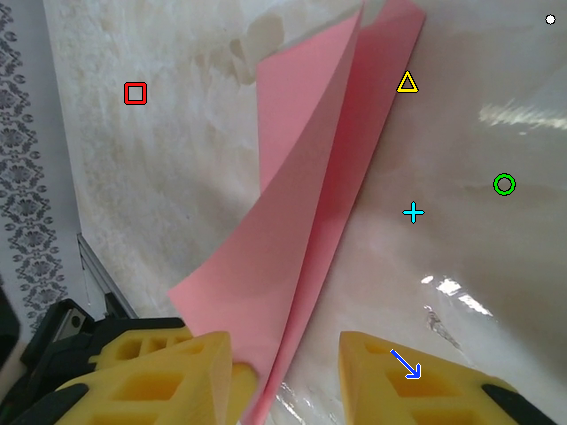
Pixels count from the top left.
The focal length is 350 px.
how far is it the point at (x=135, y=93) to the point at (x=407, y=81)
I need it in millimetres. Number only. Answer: 236
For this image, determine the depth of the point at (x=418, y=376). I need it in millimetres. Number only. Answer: 70
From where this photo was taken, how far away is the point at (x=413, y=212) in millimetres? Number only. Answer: 107
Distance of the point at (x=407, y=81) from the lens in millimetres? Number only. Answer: 100
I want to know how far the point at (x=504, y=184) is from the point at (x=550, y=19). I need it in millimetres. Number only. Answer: 36
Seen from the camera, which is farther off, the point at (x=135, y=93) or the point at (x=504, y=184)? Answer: point at (x=135, y=93)
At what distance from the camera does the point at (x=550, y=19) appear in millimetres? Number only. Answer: 74
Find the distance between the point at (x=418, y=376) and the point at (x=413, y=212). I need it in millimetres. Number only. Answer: 52
